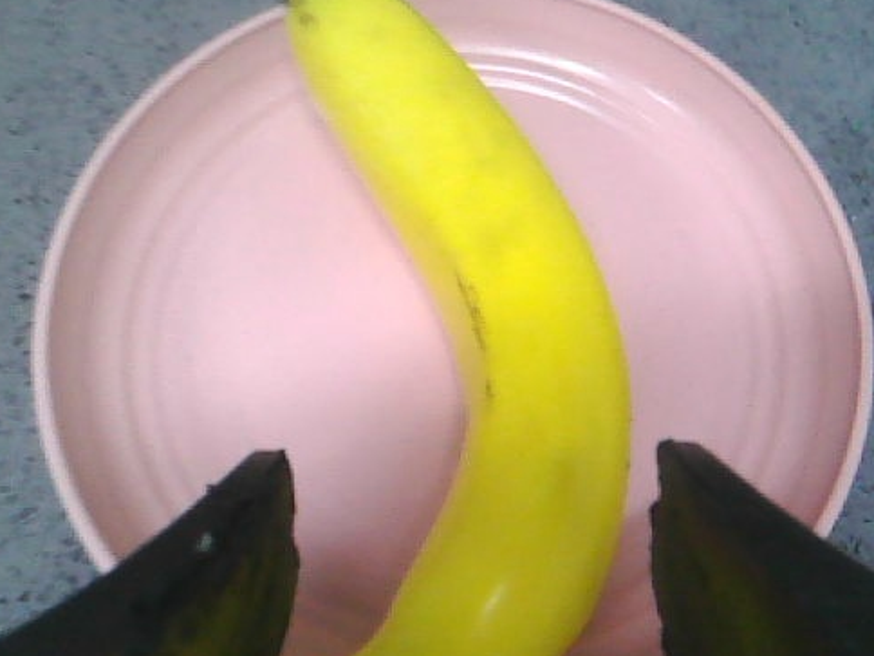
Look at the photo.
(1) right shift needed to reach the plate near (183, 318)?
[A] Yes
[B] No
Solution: [B] No
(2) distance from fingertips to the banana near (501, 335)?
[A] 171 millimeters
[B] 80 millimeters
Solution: [B] 80 millimeters
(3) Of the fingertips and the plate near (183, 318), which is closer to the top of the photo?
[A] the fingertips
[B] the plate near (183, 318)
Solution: [B] the plate near (183, 318)
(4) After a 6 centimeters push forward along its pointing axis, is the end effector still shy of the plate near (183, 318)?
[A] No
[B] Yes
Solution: [B] Yes
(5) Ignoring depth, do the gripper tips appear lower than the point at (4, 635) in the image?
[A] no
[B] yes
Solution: [A] no
